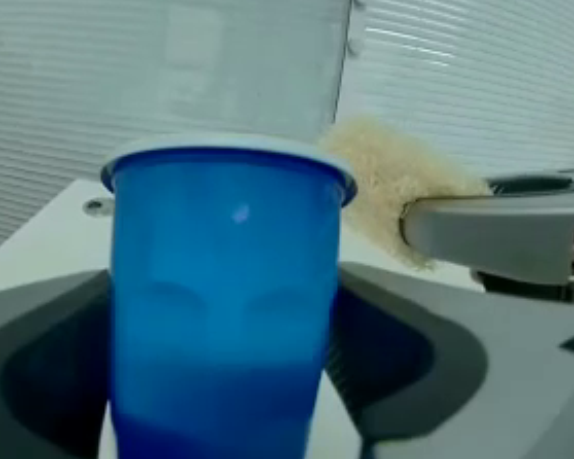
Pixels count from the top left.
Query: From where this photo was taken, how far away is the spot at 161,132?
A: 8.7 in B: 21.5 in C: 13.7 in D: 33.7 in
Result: B: 21.5 in
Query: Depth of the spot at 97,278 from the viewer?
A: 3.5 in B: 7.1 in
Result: A: 3.5 in
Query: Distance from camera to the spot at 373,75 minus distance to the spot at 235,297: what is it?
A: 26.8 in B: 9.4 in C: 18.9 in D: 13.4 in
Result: C: 18.9 in
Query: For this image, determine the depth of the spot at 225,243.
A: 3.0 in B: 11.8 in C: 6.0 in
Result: A: 3.0 in
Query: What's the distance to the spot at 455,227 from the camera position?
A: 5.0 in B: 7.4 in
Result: A: 5.0 in
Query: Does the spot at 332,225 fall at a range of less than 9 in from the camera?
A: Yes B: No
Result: A: Yes
